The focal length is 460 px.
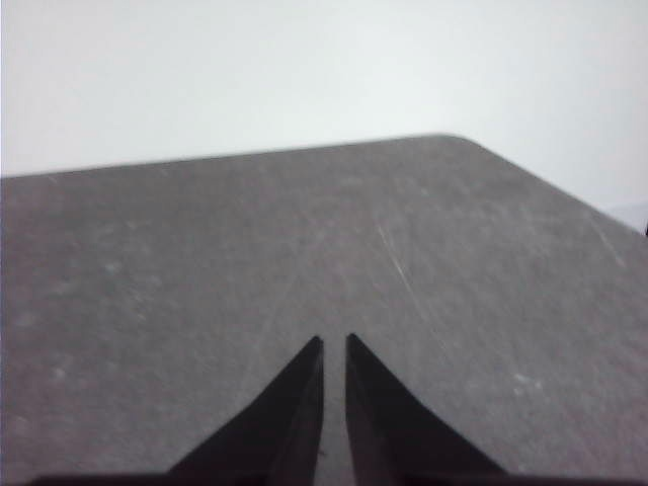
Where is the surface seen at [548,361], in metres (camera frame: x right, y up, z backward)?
(0.163, -0.091, -0.346)

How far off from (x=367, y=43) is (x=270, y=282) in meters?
0.446

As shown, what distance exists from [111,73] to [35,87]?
9.4 centimetres

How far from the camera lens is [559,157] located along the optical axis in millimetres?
871

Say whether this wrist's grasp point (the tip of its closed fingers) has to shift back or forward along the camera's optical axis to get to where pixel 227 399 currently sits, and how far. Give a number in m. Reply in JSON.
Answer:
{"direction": "forward", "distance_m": 0.187}

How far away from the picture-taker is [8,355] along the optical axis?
1.118 ft

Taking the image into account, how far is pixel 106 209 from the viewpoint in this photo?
54.8 centimetres

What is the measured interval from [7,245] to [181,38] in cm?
33.7

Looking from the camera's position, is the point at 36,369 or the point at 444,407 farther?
the point at 36,369

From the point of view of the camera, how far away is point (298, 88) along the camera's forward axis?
69.4cm

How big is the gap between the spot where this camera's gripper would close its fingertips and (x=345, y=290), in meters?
0.296

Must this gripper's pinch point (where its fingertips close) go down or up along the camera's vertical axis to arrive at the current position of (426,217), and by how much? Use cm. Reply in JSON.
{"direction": "up", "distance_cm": 5.9}

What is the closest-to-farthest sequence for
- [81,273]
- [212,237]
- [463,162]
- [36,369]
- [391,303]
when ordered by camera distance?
[36,369]
[391,303]
[81,273]
[212,237]
[463,162]

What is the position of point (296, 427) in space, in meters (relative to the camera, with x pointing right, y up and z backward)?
(-0.006, -0.033, -0.081)

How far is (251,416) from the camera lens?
0.082m

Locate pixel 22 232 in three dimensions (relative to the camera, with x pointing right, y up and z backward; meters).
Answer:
(-0.335, 0.010, -0.496)

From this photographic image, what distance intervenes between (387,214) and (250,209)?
16.6 centimetres

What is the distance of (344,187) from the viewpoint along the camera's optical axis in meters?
0.616

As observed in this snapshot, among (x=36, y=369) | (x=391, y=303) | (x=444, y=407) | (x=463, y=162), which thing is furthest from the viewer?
(x=463, y=162)

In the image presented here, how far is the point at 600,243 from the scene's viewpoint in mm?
503

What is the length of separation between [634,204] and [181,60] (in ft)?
2.962

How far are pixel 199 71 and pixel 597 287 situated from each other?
1.829ft

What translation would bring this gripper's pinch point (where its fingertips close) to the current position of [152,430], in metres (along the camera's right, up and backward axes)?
(-0.114, -0.089, -0.165)

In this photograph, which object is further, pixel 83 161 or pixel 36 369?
pixel 83 161

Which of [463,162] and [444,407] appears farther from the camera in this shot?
[463,162]

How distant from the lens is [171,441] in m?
0.282

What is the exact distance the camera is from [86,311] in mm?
387
